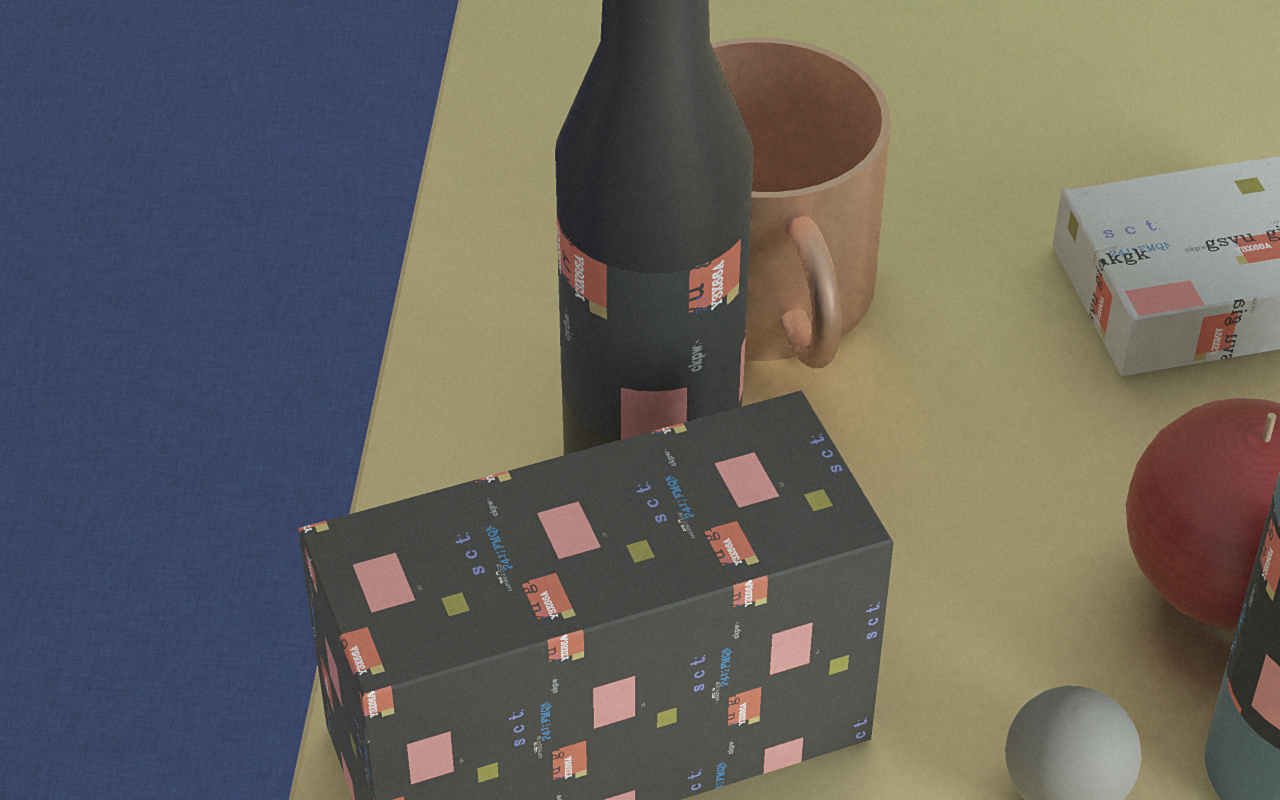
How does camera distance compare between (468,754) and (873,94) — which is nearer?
(468,754)

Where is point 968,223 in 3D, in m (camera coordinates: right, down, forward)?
(0.124, -0.067, 0.930)

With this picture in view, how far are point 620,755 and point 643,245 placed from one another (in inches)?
5.91

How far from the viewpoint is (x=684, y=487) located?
0.708 metres

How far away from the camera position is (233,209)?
73.79 inches

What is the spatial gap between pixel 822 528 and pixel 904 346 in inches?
7.84

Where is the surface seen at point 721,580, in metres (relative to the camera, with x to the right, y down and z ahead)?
(0.023, 0.050, 0.683)

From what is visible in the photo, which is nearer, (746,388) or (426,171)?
(746,388)

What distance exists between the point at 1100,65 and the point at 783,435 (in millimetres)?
344

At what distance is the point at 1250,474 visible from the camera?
2.455 feet

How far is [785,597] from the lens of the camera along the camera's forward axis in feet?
2.275

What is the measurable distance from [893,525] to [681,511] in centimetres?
14.2

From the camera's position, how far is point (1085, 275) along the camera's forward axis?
0.890 metres

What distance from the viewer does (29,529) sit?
1.646m

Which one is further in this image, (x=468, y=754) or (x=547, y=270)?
(x=547, y=270)

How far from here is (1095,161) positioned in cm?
95.6

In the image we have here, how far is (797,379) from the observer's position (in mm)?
871

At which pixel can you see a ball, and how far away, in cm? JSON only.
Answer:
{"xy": [1073, 747], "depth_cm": 71.4}
